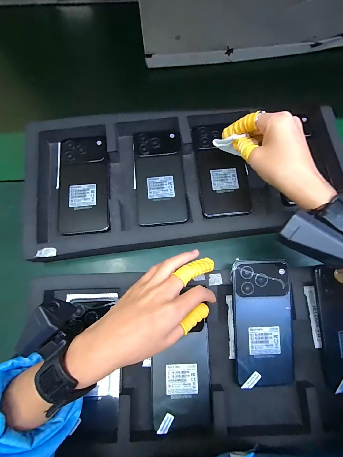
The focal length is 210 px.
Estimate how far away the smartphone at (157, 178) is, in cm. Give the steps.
Opposite edges: (156, 131), (164, 225)
Actual size across the view ≈ 14.6 cm
Size in the image = √((164 - 156)² + (225 - 131)²) = 94 px
Distance = focal length × actual size / size in the image = 210 × 14.6 / 94 = 32.6 cm
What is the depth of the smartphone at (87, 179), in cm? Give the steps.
Opposite edges: (83, 137), (84, 234)
Actual size across the view ≈ 14.8 cm
Size in the image = √((84 - 83)² + (234 - 137)²) = 97 px
Distance = focal length × actual size / size in the image = 210 × 14.8 / 97 = 32.0 cm
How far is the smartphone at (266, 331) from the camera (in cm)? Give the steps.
Opposite edges: (260, 261), (265, 386)
Actual size across the view ≈ 16.4 cm
Size in the image = √((265 - 260)² + (386 - 261)²) = 125 px
Distance = focal length × actual size / size in the image = 210 × 16.4 / 125 = 27.6 cm
